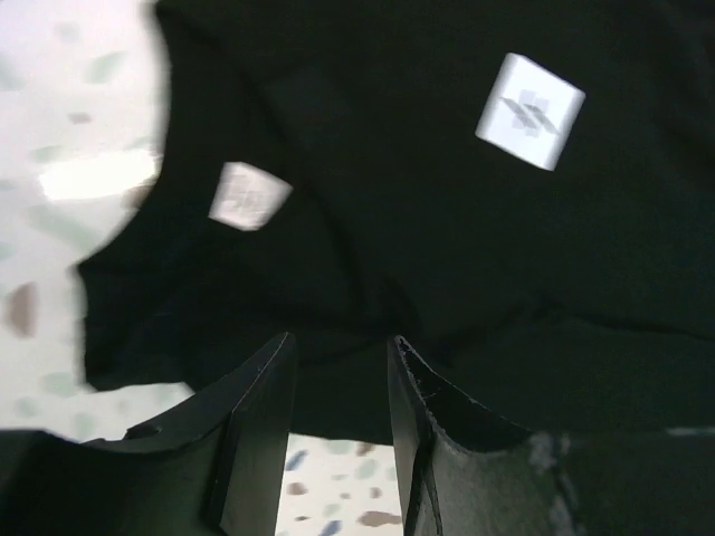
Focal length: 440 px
Fingertips: closer than 30 centimetres to the black cloth at (554, 290)?
Answer: yes
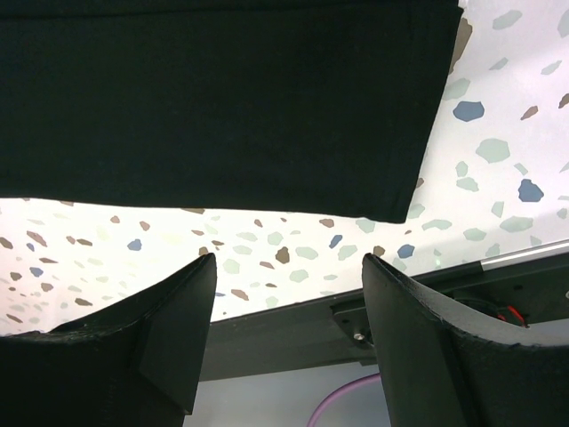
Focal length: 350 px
Fingertips: closer than 6.9 centimetres to the black cloth at (293, 106)?
Answer: no
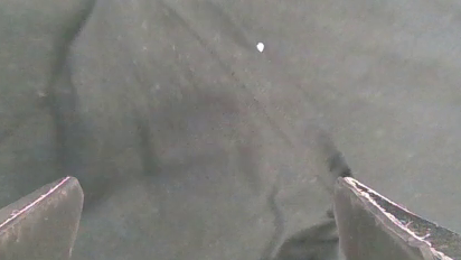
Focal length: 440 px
Fingertips: closer than 5 centimetres to the black cloth at (74, 0)?
Answer: no
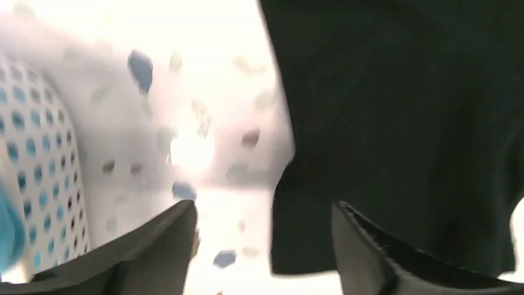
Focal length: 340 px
Fingertips: closer than 6 centimetres to the black cloth at (412, 48)?
Answer: no
